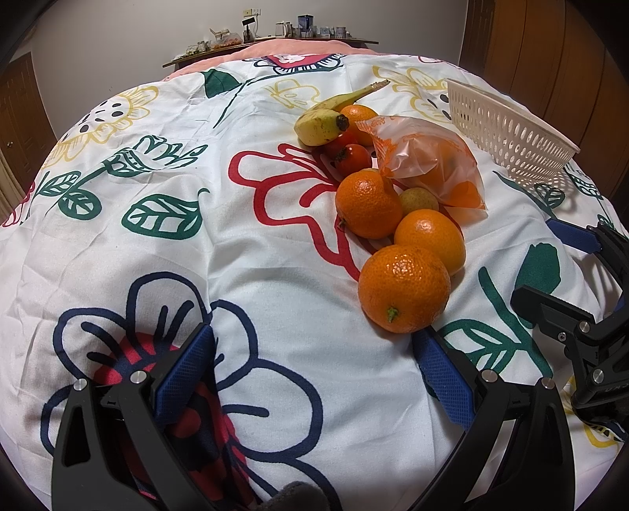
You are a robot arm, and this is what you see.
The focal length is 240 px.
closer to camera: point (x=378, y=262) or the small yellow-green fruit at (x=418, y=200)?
point (x=378, y=262)
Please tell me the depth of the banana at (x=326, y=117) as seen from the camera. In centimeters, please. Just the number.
13.3
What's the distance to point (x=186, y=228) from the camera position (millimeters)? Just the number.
128
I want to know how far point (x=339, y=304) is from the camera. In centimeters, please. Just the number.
10.2
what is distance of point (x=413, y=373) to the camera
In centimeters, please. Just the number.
9.0
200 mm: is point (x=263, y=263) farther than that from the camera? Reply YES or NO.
NO
